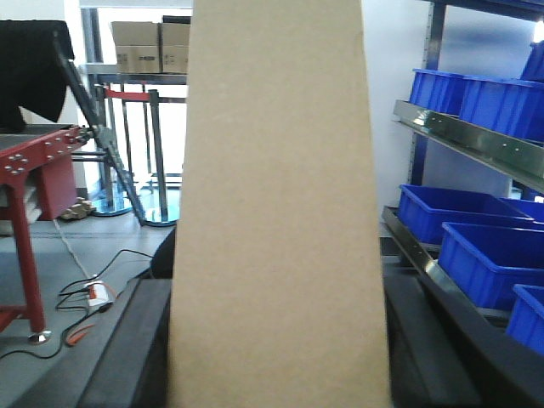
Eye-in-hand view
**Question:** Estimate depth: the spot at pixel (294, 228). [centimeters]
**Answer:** 8.8 centimetres

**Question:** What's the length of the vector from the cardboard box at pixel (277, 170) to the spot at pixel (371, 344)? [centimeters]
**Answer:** 4.0 centimetres

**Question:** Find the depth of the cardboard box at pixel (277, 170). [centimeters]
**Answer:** 9.1 centimetres

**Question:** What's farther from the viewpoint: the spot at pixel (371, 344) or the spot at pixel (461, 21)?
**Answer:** The spot at pixel (461, 21)

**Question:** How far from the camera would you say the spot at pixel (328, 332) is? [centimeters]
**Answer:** 8.3 centimetres

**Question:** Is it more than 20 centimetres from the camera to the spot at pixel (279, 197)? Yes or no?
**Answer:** No

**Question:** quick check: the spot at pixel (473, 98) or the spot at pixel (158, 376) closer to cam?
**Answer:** The spot at pixel (158, 376)

